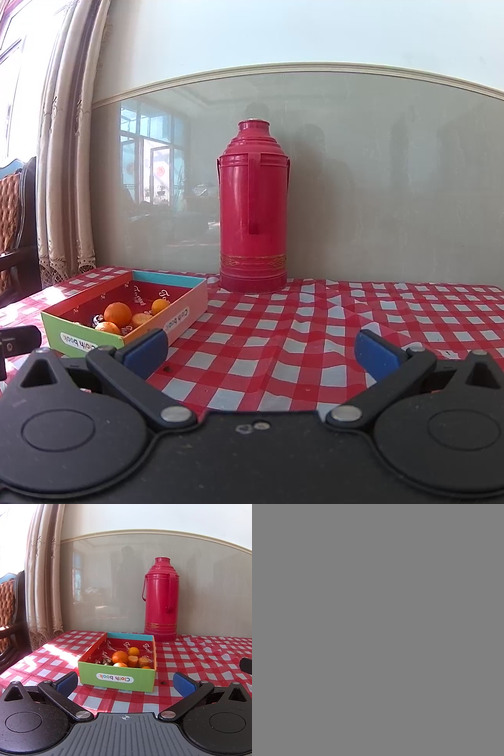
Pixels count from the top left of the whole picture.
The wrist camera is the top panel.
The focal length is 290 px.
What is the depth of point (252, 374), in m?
0.320
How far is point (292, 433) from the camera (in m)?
0.051
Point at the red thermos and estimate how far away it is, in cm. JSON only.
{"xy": [253, 209], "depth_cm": 54.3}
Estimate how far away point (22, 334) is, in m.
0.136
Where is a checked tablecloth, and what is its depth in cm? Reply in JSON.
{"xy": [308, 333], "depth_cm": 41.7}
